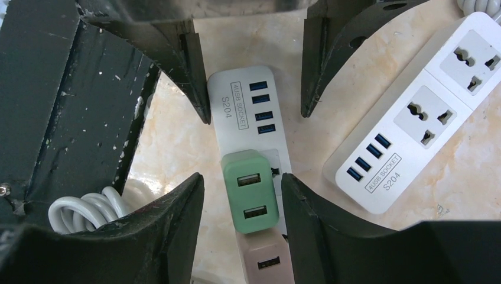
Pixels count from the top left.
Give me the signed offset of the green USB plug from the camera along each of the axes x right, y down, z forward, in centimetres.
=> -0.2, 1.2, 13.4
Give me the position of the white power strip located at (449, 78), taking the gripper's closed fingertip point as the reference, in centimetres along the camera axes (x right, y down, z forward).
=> 14.5, -6.7, 3.0
